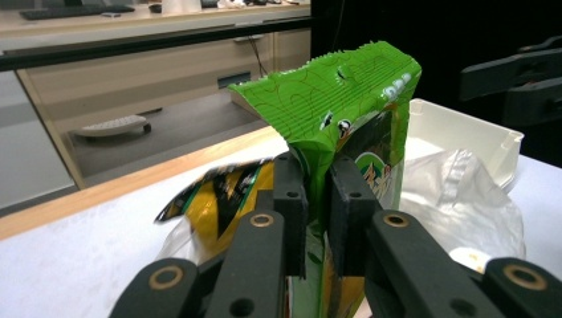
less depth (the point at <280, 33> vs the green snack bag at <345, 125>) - The green snack bag at <345, 125>.
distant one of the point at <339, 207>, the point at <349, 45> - The point at <349, 45>.
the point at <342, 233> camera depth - 0.08 m.
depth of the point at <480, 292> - 0.05 m.
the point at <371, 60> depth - 0.13 m.
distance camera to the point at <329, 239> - 0.09 m.
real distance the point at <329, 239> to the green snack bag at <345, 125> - 0.04 m.
